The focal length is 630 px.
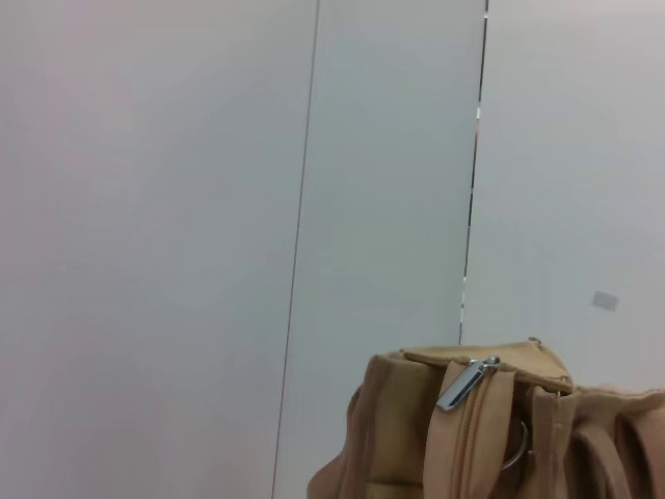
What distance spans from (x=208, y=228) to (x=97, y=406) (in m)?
0.174

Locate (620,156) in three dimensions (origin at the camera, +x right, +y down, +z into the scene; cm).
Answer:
(41.1, -13.4, 89.0)

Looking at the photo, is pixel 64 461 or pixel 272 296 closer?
pixel 64 461

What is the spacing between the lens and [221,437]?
0.587 m

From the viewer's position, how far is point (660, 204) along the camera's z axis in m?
0.866

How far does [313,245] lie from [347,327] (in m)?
0.125

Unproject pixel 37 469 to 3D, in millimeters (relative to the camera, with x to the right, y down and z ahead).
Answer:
(-198, 150, 441)

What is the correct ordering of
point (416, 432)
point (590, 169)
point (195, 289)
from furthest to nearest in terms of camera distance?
point (590, 169), point (195, 289), point (416, 432)

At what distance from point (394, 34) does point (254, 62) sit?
0.266 meters

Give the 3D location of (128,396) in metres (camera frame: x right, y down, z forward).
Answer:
(-0.155, 0.113, 0.500)

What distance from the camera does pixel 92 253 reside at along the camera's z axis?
0.469 metres

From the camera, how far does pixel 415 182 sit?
0.864 metres

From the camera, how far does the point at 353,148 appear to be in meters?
0.739

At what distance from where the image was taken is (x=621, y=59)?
0.881m

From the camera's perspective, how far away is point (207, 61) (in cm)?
54.8

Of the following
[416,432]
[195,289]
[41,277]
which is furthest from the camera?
[195,289]

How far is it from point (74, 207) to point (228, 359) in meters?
0.207

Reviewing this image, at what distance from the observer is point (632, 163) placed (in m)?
0.882

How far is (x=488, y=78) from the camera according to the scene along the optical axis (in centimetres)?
99.4

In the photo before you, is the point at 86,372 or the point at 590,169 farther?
the point at 590,169

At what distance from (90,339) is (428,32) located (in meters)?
0.617

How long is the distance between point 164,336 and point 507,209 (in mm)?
631

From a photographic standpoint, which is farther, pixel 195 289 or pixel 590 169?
pixel 590 169
